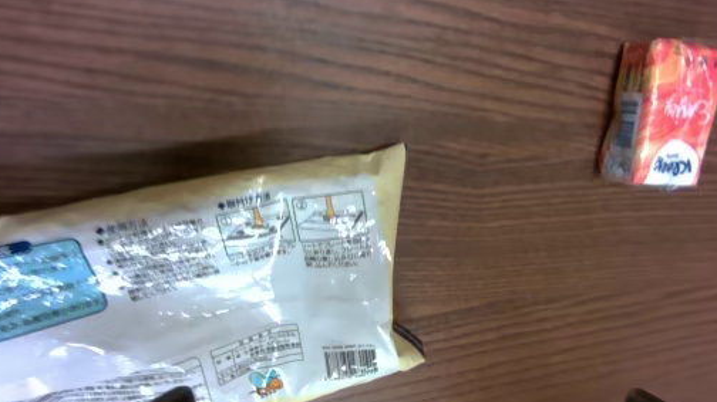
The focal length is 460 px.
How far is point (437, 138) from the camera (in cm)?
23.7
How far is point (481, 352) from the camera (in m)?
0.30
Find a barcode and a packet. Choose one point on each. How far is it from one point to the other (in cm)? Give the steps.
Barcode: pixel (349, 362), depth ~ 23.0 cm
Packet: pixel (672, 77), depth ~ 23.6 cm
Difference in the image plane ~ 22.0 cm
Depth difference = 23.6 - 23.0 = 0.6 cm
Total distance = sqrt(difference in the image plane**2 + depth difference**2) = sqrt(22.0**2 + 0.6**2) = 22.0 cm
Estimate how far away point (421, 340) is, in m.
0.28
